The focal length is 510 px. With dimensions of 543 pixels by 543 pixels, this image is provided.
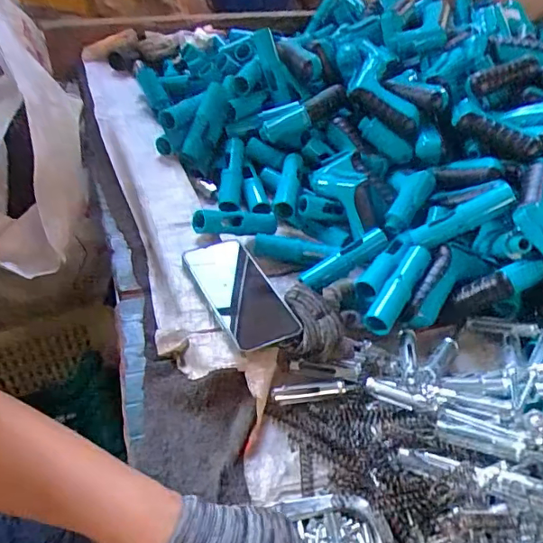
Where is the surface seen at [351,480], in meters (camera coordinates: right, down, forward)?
(0.072, 0.187, 0.457)

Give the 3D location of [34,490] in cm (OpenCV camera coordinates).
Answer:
(-15.7, 14.5, 33.9)

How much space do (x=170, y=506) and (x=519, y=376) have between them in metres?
0.370

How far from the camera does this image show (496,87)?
70.8 cm

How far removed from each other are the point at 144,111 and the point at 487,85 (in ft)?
1.666

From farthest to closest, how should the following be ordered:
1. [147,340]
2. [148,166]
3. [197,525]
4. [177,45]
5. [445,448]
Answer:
[177,45] > [148,166] > [147,340] > [445,448] > [197,525]

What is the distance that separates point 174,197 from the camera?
66.7 cm

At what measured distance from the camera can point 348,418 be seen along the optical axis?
0.495m

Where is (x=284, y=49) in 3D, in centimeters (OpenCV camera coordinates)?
(2.1, -35.6, 81.5)

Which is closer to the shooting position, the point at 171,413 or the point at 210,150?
the point at 171,413

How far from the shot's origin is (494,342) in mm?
594

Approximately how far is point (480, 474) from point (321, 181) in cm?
41.1

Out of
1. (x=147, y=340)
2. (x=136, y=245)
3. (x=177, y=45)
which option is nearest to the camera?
(x=147, y=340)

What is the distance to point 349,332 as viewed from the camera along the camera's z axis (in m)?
0.584

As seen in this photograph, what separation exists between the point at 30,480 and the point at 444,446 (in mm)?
347

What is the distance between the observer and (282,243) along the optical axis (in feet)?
2.173

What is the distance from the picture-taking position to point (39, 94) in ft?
2.307

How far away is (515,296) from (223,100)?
48.5 cm

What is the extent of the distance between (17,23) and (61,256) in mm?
406

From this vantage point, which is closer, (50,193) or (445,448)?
(445,448)

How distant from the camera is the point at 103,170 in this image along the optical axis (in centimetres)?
78.5

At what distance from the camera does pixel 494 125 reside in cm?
64.9

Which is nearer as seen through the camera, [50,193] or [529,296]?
[529,296]
